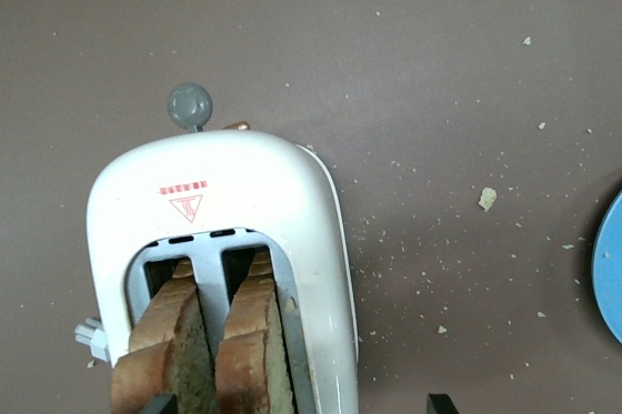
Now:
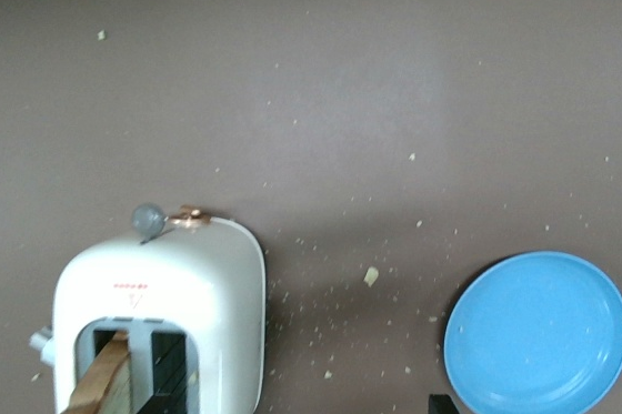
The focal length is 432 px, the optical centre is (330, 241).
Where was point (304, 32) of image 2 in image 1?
out of view
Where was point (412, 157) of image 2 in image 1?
[527, 41]
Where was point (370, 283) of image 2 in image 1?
[486, 208]
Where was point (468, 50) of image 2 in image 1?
out of view
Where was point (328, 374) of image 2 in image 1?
[442, 329]
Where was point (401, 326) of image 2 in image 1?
[529, 260]
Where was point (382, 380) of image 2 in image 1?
[510, 330]
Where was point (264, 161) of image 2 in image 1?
[344, 67]
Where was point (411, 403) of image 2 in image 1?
[548, 357]
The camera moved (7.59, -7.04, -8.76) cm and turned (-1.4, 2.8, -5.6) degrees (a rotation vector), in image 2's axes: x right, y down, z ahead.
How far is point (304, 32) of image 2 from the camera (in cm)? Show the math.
In image 1: out of view, so can't triangulate
Estimated depth ≈ 42.2 cm
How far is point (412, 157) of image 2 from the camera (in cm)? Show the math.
In image 1: (527, 41)
Lens distortion: small
Corrected for the turn = (527, 41) rotated by (1.4, -2.8, 5.6) degrees = (523, 52)
Shift in x = 523 - 412 = 111 px
Pixels from centre = 523 - 330 = 193 px
Depth = (focal length · move right - pixels from centre · move ahead) / shift = (432 · 7.59 - 193 · (-8.76)) / 111 = (3278.88 - (-1690.68)) / 111 = 4969.56 / 111 = 44.8 cm
